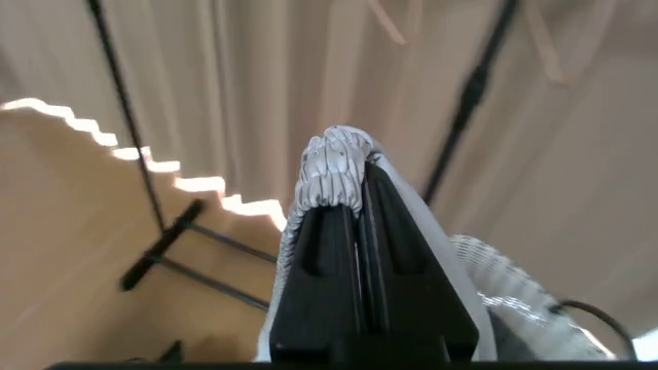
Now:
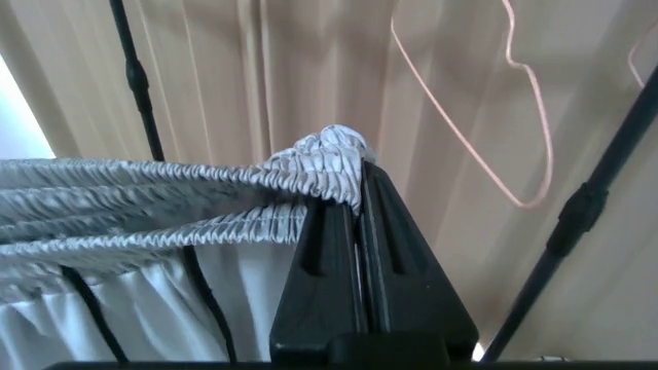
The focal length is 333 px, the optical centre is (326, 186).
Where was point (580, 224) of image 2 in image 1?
[473, 100]
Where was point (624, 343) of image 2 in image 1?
[524, 241]
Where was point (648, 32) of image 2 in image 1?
out of view
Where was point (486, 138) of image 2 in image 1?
[420, 54]
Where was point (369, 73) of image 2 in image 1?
out of view
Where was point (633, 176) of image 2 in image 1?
[534, 89]
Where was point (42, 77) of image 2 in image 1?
out of view
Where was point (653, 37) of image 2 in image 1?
out of view
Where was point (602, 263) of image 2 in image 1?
[510, 170]
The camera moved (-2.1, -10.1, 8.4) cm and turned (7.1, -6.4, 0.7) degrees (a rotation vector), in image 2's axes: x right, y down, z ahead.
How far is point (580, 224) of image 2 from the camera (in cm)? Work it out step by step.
Same point in image 1: (473, 100)
Lens distortion: small
Corrected for the turn = (473, 100) rotated by (-7.1, 6.4, -0.7) degrees = (515, 137)
Shift in y = 137 − 224 = -87 px
Pixels from centre = 137 − 186 = -49 px
Depth = (focal length × move down − pixels from centre × move ahead) / shift = (333 × (-10.1) − (-49) × 8.4) / (-87) = (-3363.3 − (-411.6)) / (-87) = -2951.7 / (-87) = 33.9 cm
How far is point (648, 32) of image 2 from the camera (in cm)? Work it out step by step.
Same point in image 1: out of view, so can't triangulate
Depth ≈ 42.7 cm
